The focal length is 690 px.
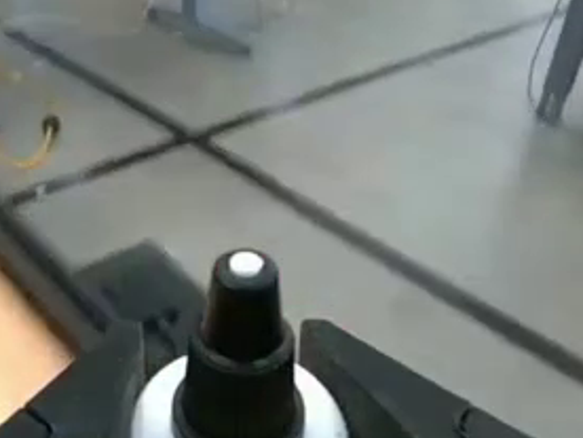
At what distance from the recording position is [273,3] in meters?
3.442

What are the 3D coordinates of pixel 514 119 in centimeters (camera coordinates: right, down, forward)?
(73.2, -33.4, 251.6)

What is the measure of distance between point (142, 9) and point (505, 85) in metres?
1.699

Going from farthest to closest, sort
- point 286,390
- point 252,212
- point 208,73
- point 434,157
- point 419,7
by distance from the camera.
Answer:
point 419,7, point 208,73, point 434,157, point 252,212, point 286,390

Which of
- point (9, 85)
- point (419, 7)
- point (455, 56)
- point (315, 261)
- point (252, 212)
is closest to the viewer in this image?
point (315, 261)

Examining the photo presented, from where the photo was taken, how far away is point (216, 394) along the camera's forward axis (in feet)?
0.239

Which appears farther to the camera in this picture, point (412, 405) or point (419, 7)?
point (419, 7)

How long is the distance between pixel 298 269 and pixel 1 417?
1.488m

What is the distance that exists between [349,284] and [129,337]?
1593 mm

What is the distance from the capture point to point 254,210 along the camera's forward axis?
1.909 m

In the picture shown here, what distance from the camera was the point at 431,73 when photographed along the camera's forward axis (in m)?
2.815

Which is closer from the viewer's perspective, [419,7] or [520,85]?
[520,85]

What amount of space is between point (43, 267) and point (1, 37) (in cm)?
301.2

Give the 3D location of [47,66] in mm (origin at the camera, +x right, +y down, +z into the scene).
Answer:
(-991, -623, 2662)

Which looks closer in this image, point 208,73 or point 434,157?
point 434,157

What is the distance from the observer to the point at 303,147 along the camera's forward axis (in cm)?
223.6

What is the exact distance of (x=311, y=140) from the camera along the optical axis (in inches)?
89.81

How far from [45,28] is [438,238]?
2115 mm

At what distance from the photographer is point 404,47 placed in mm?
3018

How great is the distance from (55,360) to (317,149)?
6.570 feet

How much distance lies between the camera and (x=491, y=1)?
3592mm

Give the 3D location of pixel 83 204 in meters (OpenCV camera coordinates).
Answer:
(-0.585, -0.042, 1.857)

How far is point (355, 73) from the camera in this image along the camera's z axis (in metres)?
2.778
